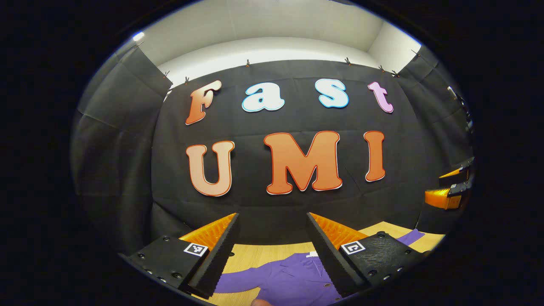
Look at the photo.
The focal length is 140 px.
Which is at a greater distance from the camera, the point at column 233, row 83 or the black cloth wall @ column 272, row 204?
The point at column 233, row 83.

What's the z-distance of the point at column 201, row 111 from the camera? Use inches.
About 30.1 in.

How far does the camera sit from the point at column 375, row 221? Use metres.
About 0.602 m.

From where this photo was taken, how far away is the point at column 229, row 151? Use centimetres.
About 69.1 cm.

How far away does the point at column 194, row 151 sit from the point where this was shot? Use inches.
About 28.3 in.

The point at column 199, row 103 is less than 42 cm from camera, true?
Nope.

